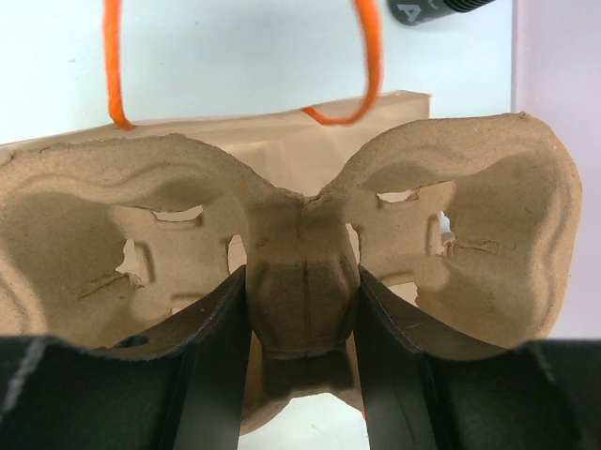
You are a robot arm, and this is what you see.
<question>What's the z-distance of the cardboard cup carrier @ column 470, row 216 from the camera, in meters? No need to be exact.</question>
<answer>I'd estimate 0.16 meters.</answer>
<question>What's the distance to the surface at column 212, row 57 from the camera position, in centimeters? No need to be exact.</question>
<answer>The depth is 38 centimeters.</answer>
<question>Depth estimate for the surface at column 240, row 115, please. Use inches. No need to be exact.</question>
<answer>The camera is 16 inches from the surface at column 240, row 115.</answer>
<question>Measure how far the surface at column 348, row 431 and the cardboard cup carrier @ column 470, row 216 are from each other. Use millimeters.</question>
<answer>Estimated: 490 millimeters.</answer>
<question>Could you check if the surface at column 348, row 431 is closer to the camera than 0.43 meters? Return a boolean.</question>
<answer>False</answer>
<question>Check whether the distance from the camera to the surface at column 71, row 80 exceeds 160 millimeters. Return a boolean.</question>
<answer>True</answer>
